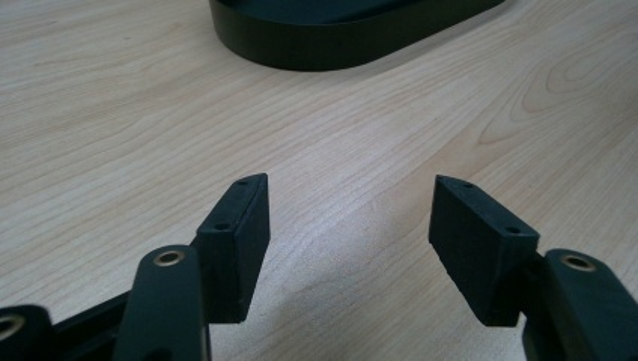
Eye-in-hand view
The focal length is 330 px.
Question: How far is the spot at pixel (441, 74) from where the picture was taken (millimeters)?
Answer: Roughly 215 millimeters from the viewpoint.

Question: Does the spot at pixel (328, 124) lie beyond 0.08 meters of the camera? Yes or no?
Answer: yes

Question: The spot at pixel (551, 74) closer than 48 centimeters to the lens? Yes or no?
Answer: yes

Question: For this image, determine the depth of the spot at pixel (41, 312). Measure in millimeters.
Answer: It's 54 millimeters away.

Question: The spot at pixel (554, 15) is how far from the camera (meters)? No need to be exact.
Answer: Approximately 0.27 meters.

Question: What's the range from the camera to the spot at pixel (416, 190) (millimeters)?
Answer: It's roughly 155 millimeters from the lens.

